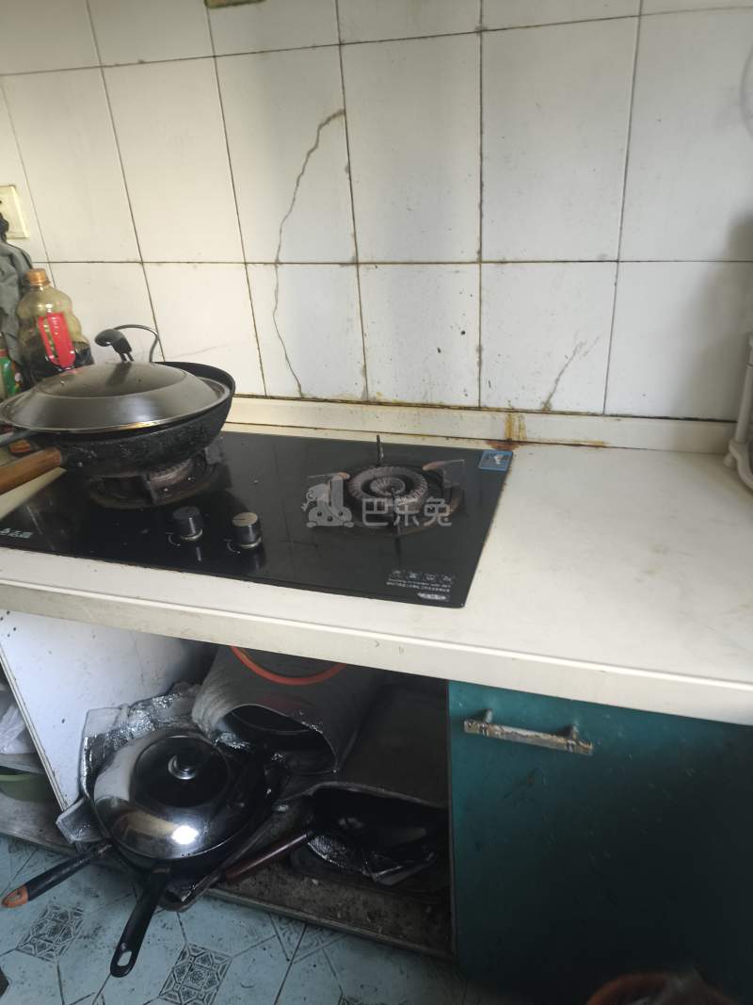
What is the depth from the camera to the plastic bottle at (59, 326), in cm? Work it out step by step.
Opposite edges: (30, 269), (66, 370)
Physical size across the view ≈ 19.6 cm
Apparent size = √((66 − 30)² + (370 − 269)²) = 107 px
Focal length ≈ 720 px
Distance from the camera = focal length × physical size ÷ apparent size = 720 × 19.6 ÷ 107 = 131.9 cm
